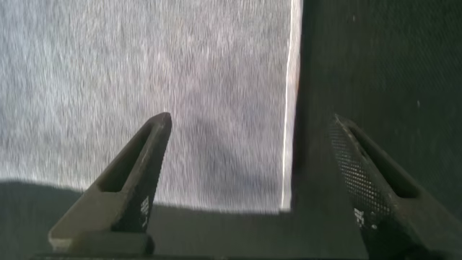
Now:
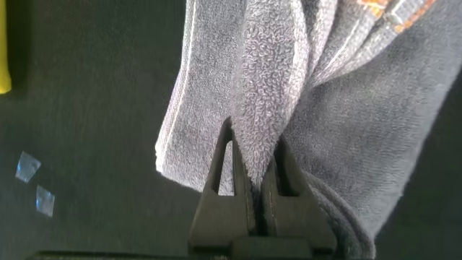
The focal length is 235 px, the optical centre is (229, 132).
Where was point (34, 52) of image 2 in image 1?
out of view
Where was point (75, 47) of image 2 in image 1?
out of view
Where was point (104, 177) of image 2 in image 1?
out of view
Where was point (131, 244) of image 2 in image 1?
out of view
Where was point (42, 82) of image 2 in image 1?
out of view
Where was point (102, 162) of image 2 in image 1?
out of view
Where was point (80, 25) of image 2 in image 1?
out of view
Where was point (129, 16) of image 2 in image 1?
out of view
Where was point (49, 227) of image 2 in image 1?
out of view
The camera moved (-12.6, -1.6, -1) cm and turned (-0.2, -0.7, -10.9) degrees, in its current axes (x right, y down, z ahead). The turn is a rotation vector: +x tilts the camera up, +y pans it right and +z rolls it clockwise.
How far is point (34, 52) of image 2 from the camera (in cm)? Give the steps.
Same point in image 1: out of view, so can't triangulate
Depth ≈ 19.7 cm
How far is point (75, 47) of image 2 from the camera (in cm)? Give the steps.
Same point in image 1: out of view, so can't triangulate
Depth ≈ 19.1 cm
